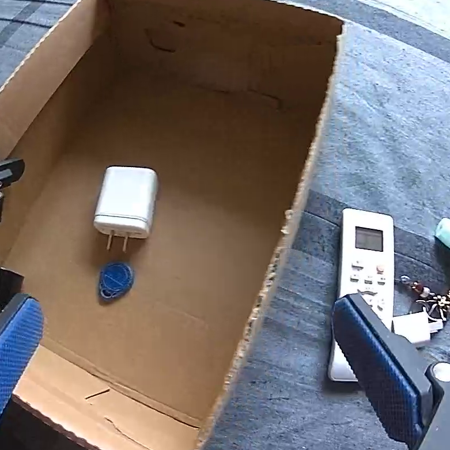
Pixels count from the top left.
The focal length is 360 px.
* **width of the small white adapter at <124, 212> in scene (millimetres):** 44
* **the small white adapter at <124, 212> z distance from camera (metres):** 0.263
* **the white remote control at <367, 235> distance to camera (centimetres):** 25.6
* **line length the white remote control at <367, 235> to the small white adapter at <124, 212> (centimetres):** 19.1
